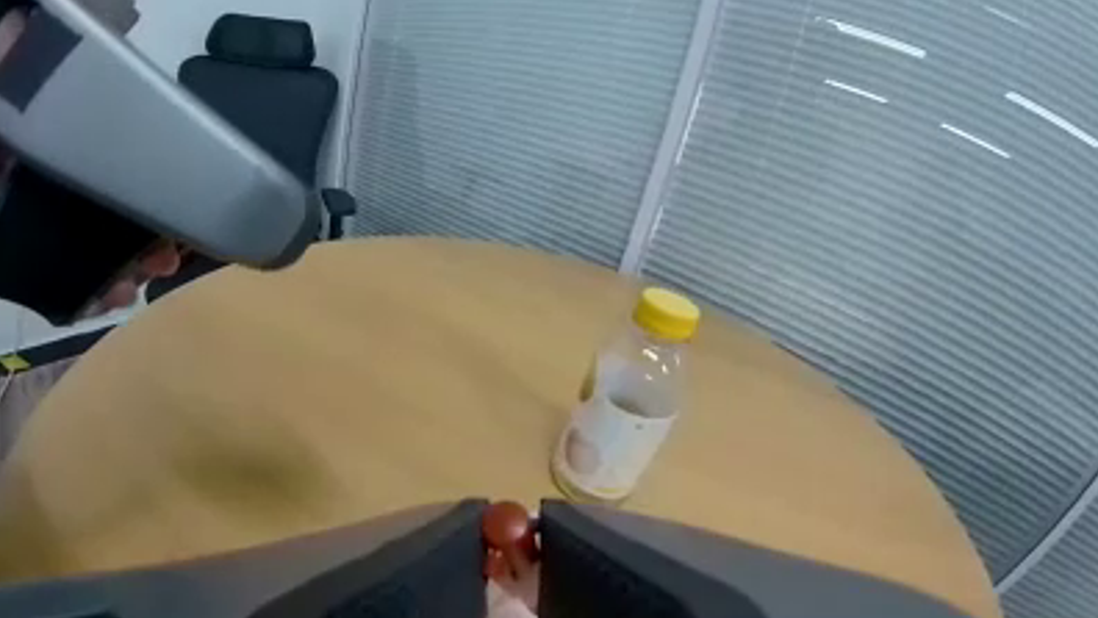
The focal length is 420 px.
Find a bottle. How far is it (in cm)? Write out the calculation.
Location: (630, 397)
Opposite edges: (586, 378), (672, 417)
Span in pixels = √((672 - 586)² + (417 - 378)²) = 94 px
Actual span ≈ 6.4 cm
Depth = focal length × actual span / span in pixels = 420 × 6.4 / 94 = 28.6 cm
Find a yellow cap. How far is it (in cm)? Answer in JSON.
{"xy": [666, 314], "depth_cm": 25.1}
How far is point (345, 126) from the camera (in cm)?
142.0
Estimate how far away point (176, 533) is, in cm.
20.2
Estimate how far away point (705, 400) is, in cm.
48.3
